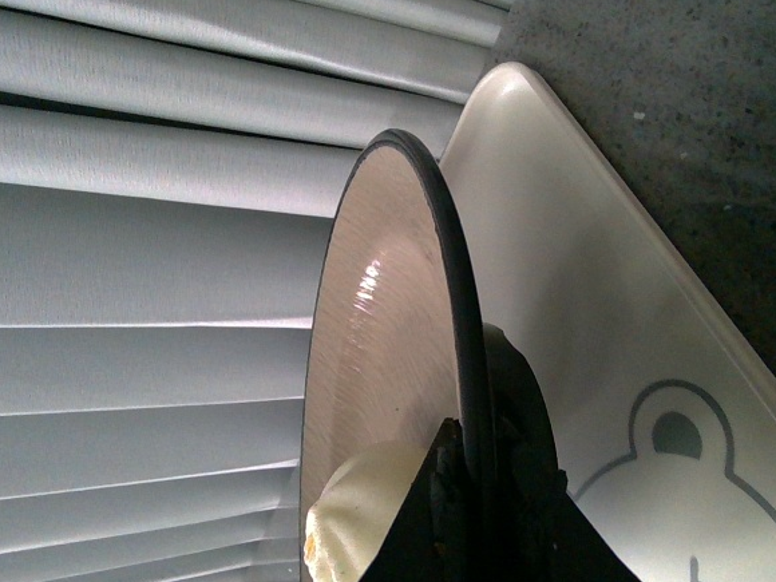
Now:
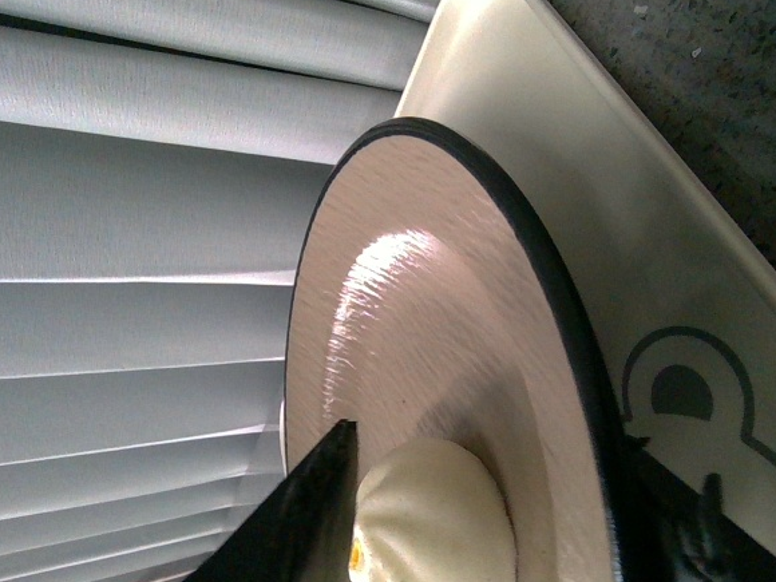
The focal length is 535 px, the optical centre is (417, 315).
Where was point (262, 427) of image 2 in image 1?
[294, 462]
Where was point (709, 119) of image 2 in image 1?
[695, 210]
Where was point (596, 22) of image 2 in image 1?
[603, 121]
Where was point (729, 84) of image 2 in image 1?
[709, 184]
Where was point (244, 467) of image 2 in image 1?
[276, 501]
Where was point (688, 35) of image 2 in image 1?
[676, 141]
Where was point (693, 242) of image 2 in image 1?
[683, 311]
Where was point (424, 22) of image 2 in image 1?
[456, 103]
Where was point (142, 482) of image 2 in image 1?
[178, 513]
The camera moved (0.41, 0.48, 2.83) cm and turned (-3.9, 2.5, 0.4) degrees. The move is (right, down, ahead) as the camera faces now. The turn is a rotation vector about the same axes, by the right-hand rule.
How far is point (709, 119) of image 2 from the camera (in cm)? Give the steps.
In image 1: (695, 210)
Lens distortion: small
Without the rotation = (695, 210) rotated by (3.9, -2.5, -0.4) degrees = (669, 172)
Disparity in y = 172 − 119 = 53 px
Pixels from centre = 172 − 315 = -143 px
Depth = (focal length × move down − pixels from centre × move ahead) / disparity = (535 × 0.48 − (-143) × 2.83) / 53 = (256.8 − (-404.69)) / 53 = 661.49 / 53 = 12.5 cm
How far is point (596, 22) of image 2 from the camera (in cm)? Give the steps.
In image 1: (603, 121)
Lens distortion: small
Without the rotation = (603, 121) rotated by (3.9, -2.5, -0.4) degrees = (580, 81)
Disparity in y = 81 − 22 = 59 px
Pixels from centre = 81 − 315 = -234 px
Depth = (focal length × move down − pixels from centre × move ahead) / disparity = (535 × 0.48 − (-234) × 2.83) / 59 = (256.8 − (-662.22)) / 59 = 919.02 / 59 = 15.6 cm
